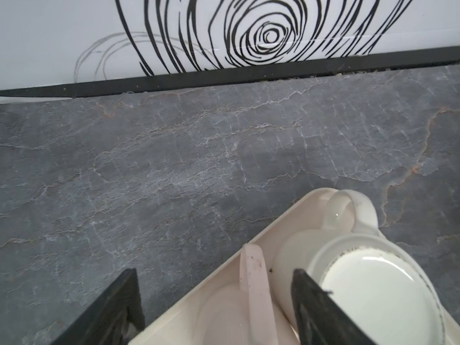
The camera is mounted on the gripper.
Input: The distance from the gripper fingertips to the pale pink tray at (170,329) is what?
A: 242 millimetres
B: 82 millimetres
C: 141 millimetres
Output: C
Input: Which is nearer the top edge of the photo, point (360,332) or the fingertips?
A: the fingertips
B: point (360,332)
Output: A
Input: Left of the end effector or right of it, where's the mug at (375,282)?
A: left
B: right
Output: B
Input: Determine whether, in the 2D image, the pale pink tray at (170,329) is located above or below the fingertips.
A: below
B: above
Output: A
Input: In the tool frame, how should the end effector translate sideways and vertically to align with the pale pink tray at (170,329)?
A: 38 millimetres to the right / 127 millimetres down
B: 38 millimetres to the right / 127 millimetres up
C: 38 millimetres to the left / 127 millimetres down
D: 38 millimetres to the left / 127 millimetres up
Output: C
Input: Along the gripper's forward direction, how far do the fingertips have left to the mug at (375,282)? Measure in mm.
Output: 19 millimetres
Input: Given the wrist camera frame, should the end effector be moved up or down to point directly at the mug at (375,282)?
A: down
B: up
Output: A
